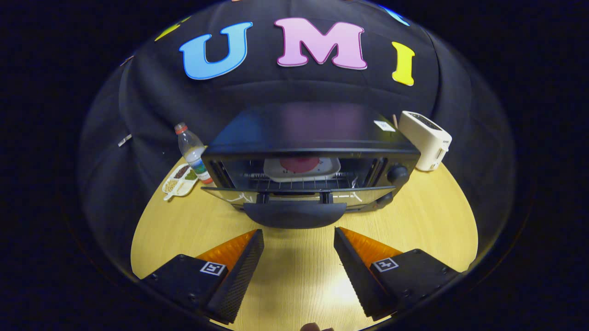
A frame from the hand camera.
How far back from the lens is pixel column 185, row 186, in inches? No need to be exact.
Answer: 14
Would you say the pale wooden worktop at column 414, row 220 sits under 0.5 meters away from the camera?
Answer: yes
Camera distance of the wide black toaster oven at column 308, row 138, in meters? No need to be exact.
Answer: 0.19
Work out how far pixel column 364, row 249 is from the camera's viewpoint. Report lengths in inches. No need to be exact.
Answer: 4
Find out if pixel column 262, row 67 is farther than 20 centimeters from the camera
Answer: yes
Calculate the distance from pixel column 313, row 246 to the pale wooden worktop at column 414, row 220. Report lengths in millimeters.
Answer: 250
